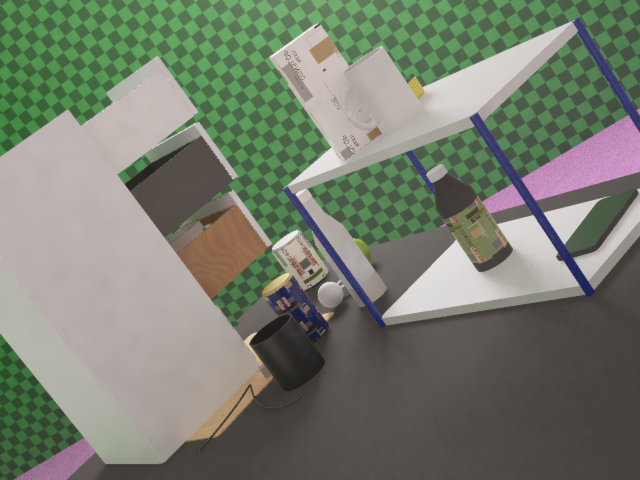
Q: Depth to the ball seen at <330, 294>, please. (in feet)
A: 6.8 ft.
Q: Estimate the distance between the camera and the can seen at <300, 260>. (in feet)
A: 7.5 ft.
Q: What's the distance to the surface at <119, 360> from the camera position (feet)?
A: 6.3 ft.
